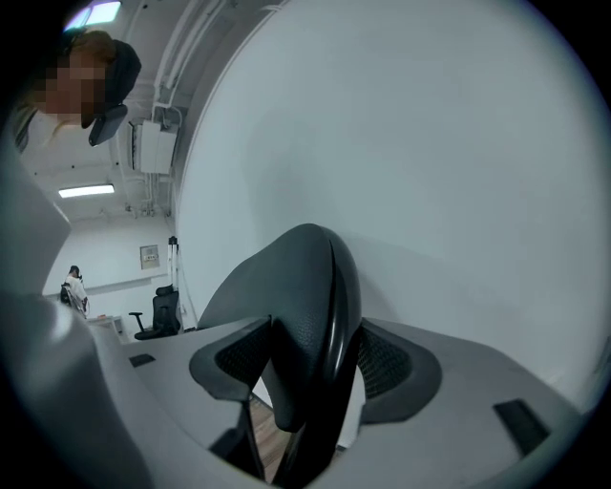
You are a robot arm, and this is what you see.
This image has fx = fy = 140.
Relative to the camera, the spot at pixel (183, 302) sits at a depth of 90.6 inches.
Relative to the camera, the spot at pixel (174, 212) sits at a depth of 98.6 inches.
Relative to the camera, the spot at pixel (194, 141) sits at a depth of 35.5 inches.
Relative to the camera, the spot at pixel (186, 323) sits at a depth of 92.7 inches.
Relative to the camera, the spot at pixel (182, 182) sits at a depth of 52.0 inches.
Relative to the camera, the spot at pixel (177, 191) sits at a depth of 67.3 inches.
